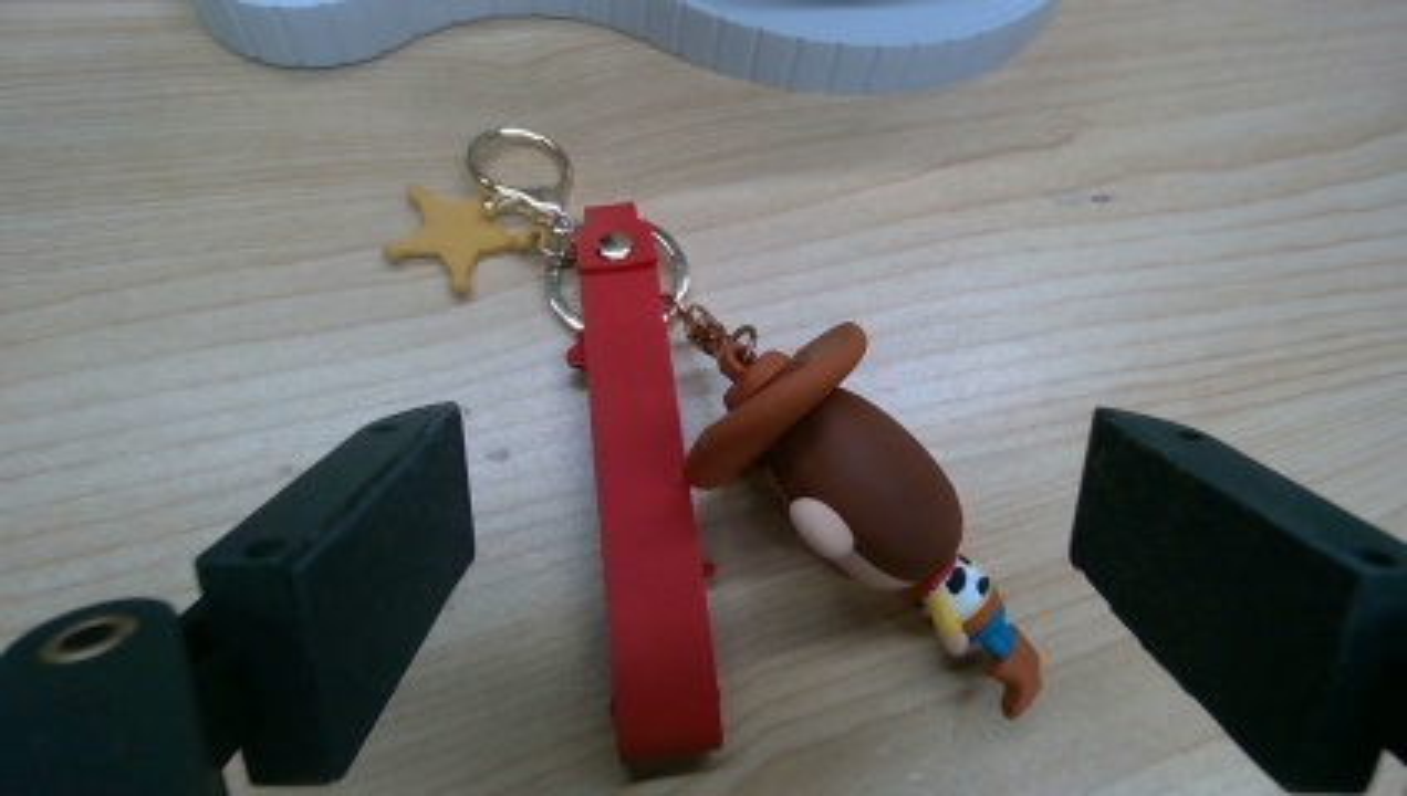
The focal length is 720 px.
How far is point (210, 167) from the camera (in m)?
0.158
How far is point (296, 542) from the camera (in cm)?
6.3
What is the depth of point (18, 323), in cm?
13.7
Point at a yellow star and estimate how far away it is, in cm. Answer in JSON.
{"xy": [452, 233], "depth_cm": 15.4}
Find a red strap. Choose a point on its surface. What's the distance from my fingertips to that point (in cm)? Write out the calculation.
Where the fingertips would meet: pixel (765, 446), depth ≈ 11.4 cm
Red strap: pixel (642, 499), depth ≈ 12.3 cm
Ahead = object depth - fingertip depth = 12.3 - 11.4 = 0.9 cm
Right of the fingertips ≈ -2.0 cm
Down from the fingertips ≈ 1.0 cm
Straight-line distance = √(ahead² + right² + down²) = √(0.9² + (-2.0)² + 1.0²) = 2.4 cm
